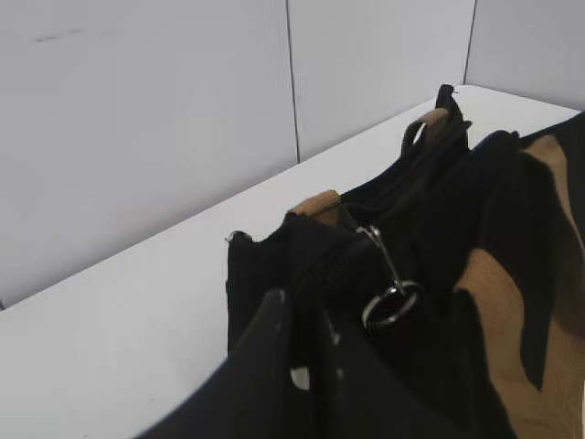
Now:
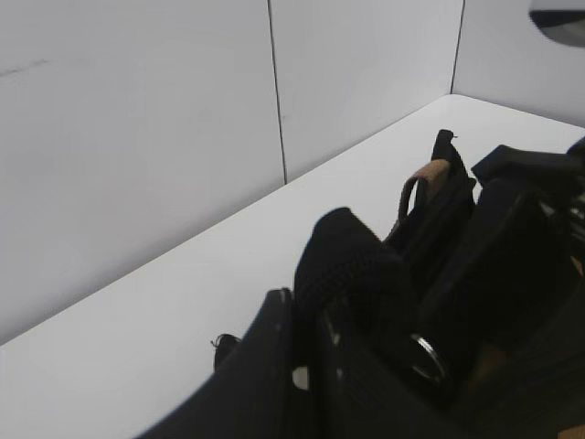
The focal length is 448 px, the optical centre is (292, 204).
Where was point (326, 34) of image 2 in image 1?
[340, 17]
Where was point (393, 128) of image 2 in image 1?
[405, 115]
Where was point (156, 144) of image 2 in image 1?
[177, 114]
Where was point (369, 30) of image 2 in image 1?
[382, 16]
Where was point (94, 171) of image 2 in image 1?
[119, 137]
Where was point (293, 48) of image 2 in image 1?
[308, 30]
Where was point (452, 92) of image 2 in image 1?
[465, 83]
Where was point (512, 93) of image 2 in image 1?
[524, 82]
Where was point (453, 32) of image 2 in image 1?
[466, 23]
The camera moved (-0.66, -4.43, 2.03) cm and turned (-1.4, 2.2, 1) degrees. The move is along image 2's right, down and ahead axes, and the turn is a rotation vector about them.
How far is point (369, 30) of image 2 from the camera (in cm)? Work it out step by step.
In image 1: (382, 16)
Lens distortion: small
With the camera's turn undone = (382, 16) rotated by (1.4, -2.2, -1) degrees = (362, 3)
Shift in y = 3 - 30 = -27 px
Pixels from centre = 3 - 204 = -201 px
Depth = (focal length × move down - pixels from centre × move ahead) / shift = (448 × (-4.43) - (-201) × 2.03) / (-27) = (-1984.64 - (-408.03)) / (-27) = -1576.61 / (-27) = 58.4 cm
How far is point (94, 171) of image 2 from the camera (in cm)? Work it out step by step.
In image 1: (119, 137)
Lens distortion: small
With the camera's turn undone = (119, 137) rotated by (1.4, -2.2, -1) degrees = (97, 128)
Shift in y = 128 - 171 = -43 px
Pixels from centre = 128 - 204 = -76 px
Depth = (focal length × move down - pixels from centre × move ahead) / shift = (448 × (-4.43) - (-76) × 2.03) / (-43) = (-1984.64 - (-154.28)) / (-43) = -1830.36 / (-43) = 42.6 cm
